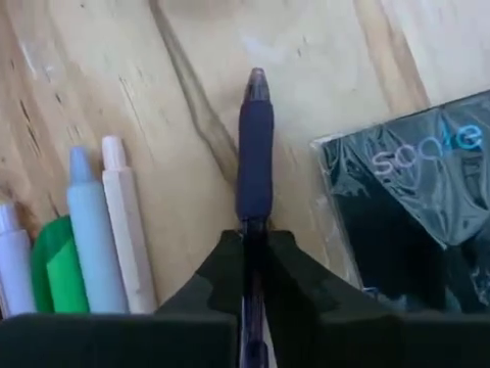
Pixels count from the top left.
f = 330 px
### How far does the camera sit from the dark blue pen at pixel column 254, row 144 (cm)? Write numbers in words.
Ten centimetres

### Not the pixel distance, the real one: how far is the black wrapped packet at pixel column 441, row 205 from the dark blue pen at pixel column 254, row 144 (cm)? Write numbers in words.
Six centimetres

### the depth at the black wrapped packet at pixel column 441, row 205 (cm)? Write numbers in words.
Ten centimetres

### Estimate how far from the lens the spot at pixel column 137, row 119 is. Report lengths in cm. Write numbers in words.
Eleven centimetres

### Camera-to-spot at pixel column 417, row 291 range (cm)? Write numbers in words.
Ten centimetres

